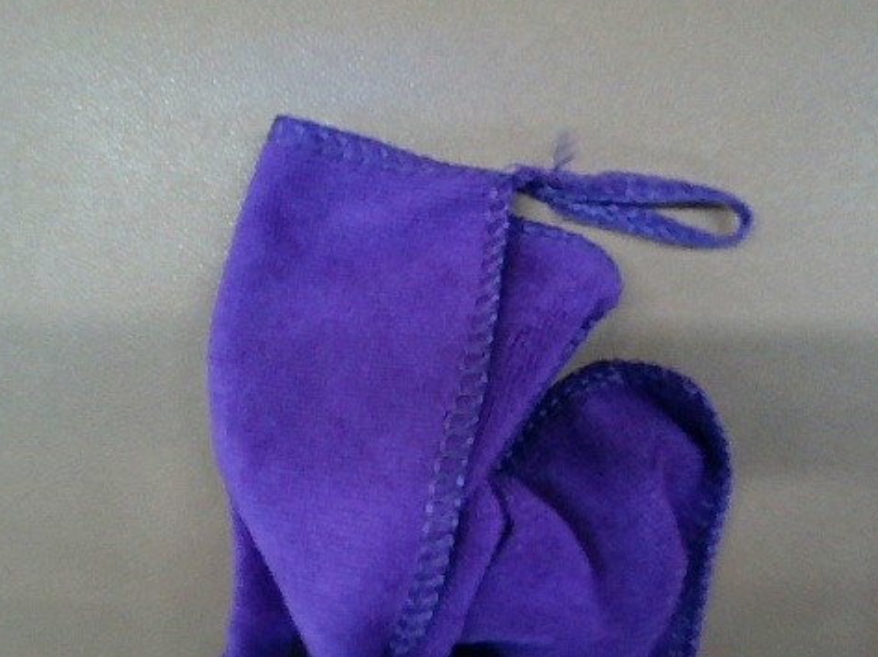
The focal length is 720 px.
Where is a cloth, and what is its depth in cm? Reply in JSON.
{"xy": [433, 498], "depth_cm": 12.2}
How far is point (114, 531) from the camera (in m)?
0.170
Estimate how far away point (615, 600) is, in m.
0.134
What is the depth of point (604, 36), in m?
0.142
